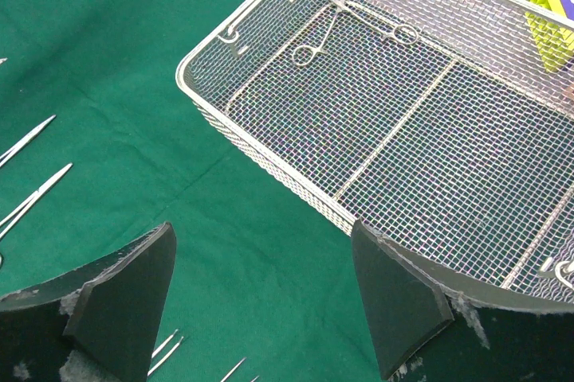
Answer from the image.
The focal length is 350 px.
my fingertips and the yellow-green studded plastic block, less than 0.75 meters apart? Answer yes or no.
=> yes
